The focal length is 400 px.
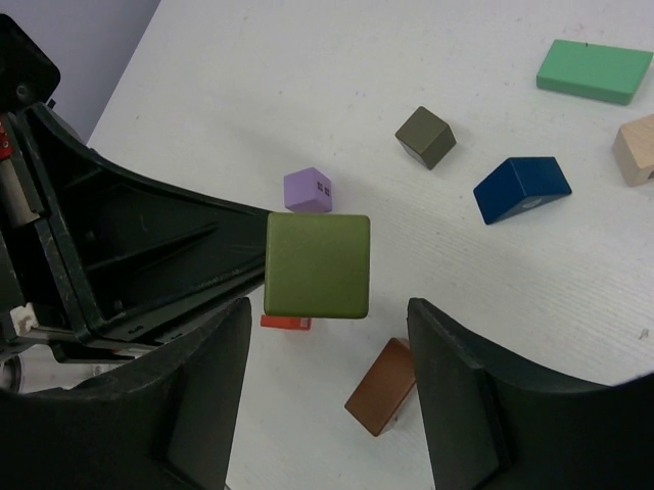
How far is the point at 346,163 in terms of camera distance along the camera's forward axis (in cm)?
34.8

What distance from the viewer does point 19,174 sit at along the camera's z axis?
0.484ft

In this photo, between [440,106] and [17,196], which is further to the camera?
[440,106]

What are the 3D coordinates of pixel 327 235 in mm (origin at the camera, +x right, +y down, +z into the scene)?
(-2, -4, 111)

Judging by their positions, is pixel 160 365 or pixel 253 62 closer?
pixel 160 365

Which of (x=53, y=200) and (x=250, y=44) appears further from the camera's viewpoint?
(x=250, y=44)

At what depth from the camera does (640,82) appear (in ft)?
0.81

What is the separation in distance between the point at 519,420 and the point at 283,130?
0.37 m

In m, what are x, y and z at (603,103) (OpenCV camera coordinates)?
(0.178, -0.098, 0.264)

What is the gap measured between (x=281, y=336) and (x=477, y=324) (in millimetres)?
160

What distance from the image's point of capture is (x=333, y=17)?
1.284 feet

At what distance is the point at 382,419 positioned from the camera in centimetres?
25.8

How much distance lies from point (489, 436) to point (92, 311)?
12.4 centimetres

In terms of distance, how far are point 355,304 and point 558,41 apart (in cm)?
26.9

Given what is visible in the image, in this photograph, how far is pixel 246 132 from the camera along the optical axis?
1.357 feet

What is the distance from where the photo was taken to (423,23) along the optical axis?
34.2cm

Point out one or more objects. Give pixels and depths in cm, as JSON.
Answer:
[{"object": "dark olive cube", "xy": [425, 137], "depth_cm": 28.8}, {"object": "blue wedge", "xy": [521, 189], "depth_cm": 25.0}, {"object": "beige cube", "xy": [639, 149], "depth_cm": 22.4}, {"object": "purple cube", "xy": [309, 189], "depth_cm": 32.4}]

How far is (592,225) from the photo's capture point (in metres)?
0.25
